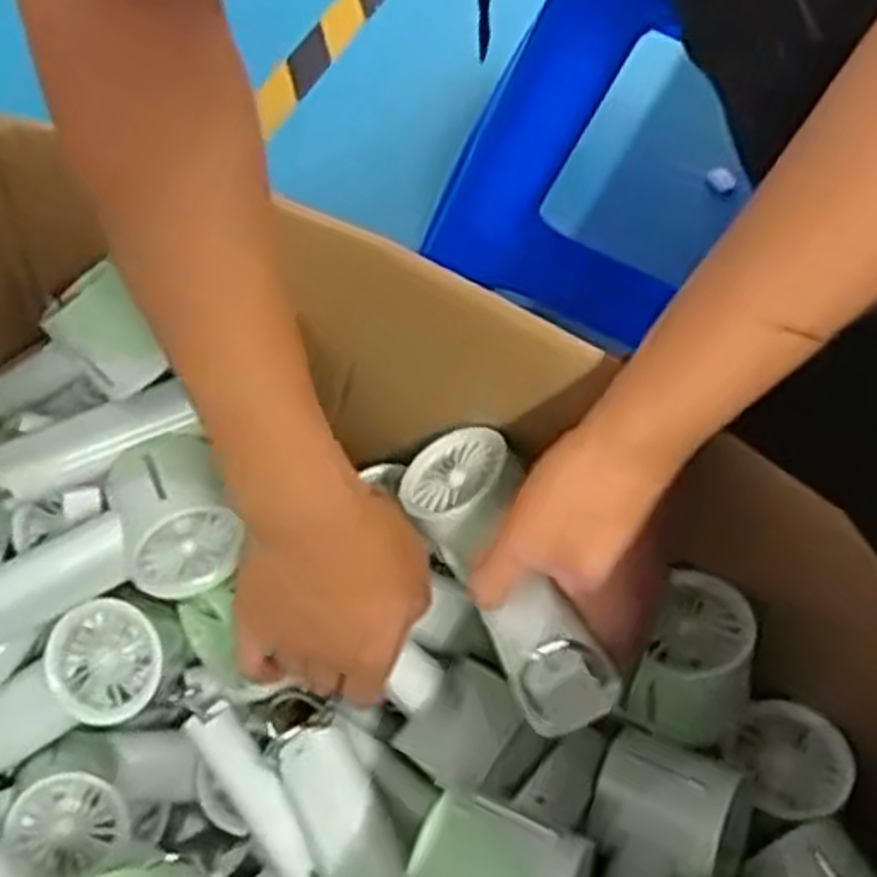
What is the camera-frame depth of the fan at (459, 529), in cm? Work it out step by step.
Edge pixels: (432, 440), (596, 721)
Real size parallel to the image plane ≈ 15.5 cm
Size in pixels = √((596 − 432)² + (721 − 440)²) = 325 px
Focal length ≈ 1030 px
Distance from the camera = focal length × real size / size in pixels = 1030 × 15.5 / 325 = 49.1 cm
